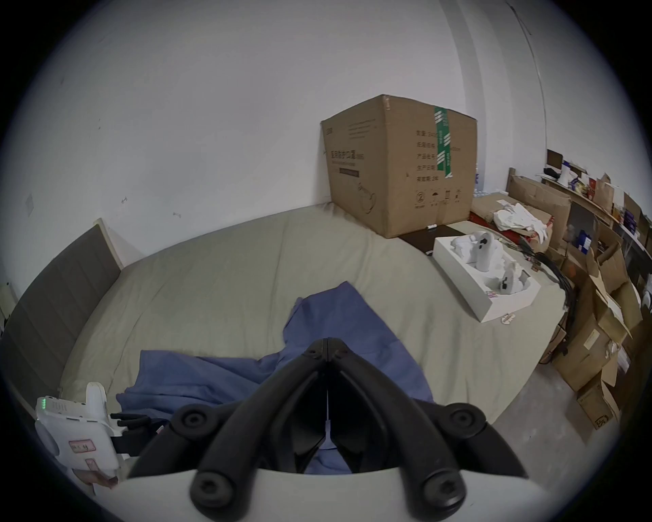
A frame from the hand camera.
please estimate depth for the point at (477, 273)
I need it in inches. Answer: Close to 14.9in.
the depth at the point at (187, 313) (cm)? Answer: Roughly 43.9cm.
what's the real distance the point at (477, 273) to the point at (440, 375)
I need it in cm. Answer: Around 27.1cm, point to point.
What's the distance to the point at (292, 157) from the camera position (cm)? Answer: I'd estimate 97.4cm.
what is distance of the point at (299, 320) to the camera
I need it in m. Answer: Somewhere near 0.396m.
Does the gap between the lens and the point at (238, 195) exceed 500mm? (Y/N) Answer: Y
